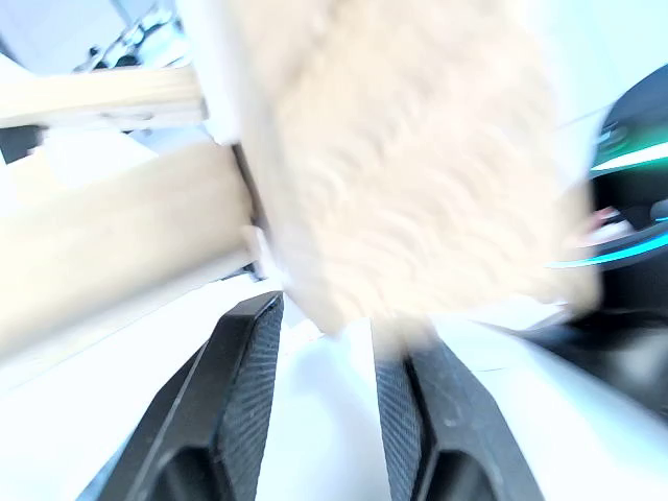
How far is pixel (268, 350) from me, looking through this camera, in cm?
7.8

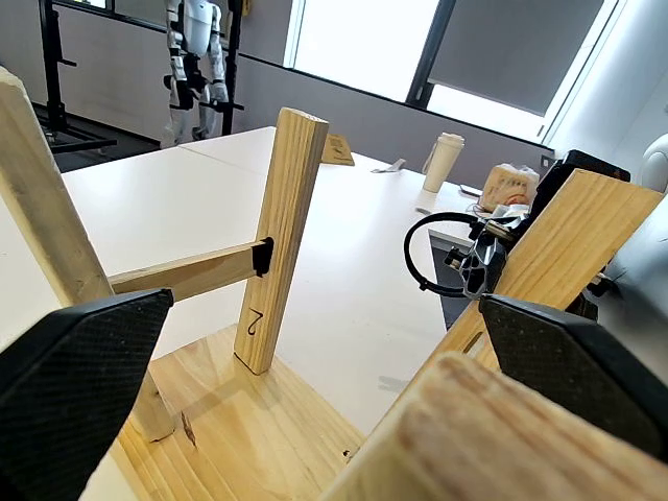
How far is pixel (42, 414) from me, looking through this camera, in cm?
5.0

